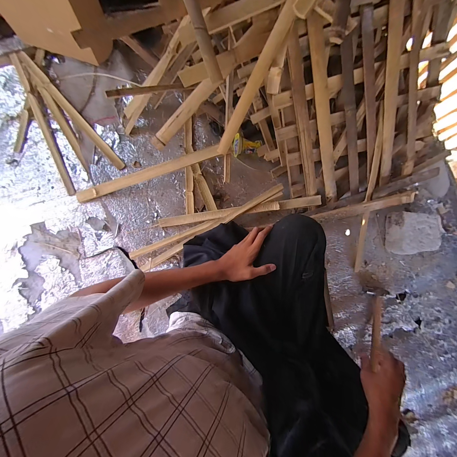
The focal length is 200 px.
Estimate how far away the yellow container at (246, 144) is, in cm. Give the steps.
Edges: (232, 145), (261, 145)
True size ≈ 9.8 cm
Apparent size = 261 - 232 = 29 px
Depth = focal length · true size / apparent size = 200 · 9.8 / 29 = 67.6 cm
